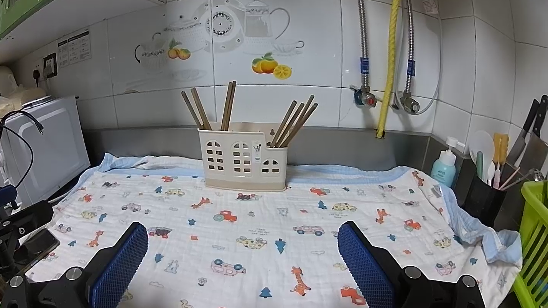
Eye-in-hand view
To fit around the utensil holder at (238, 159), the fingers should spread 0.190 m.
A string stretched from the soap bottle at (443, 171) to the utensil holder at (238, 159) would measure 0.504 m.
